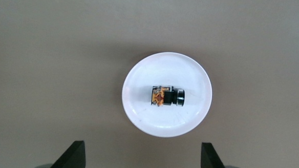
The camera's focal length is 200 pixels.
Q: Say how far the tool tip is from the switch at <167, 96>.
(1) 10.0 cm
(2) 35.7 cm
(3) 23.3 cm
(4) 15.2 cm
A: (3)
